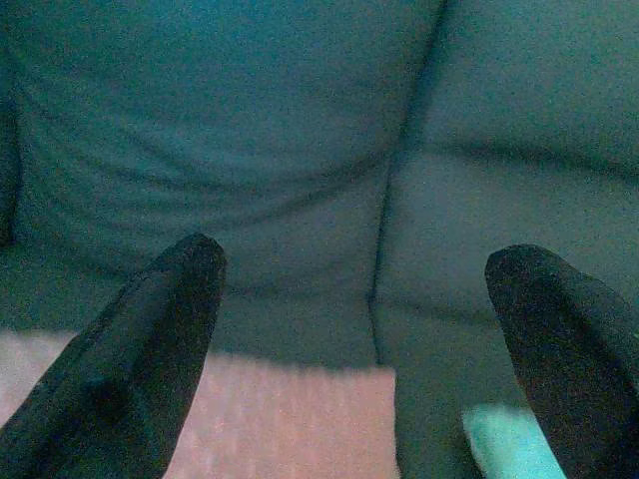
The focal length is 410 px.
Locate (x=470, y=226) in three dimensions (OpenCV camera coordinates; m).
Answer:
(0.204, -0.014, 0.545)

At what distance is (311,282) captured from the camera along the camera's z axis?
0.544m

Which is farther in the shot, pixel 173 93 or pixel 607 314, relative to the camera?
pixel 173 93

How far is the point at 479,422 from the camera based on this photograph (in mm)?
397

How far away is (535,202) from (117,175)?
1.733 ft

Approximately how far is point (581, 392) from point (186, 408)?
0.070 metres

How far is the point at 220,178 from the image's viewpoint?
0.469 metres

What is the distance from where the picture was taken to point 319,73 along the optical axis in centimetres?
44.2

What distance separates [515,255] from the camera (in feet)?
0.308

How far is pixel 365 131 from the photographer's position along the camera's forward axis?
0.504 meters

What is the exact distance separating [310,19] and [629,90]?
0.398 meters

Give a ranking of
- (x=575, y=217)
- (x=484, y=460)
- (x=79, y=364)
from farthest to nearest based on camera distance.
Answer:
(x=575, y=217) → (x=484, y=460) → (x=79, y=364)

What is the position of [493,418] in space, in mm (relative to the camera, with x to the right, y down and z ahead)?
(167, 176, 387)

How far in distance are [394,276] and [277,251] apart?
176 mm

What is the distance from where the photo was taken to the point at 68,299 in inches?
17.86

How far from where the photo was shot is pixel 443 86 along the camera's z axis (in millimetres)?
508

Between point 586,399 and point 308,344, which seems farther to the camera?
point 308,344

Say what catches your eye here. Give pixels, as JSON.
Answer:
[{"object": "pillow", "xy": [289, 419]}]
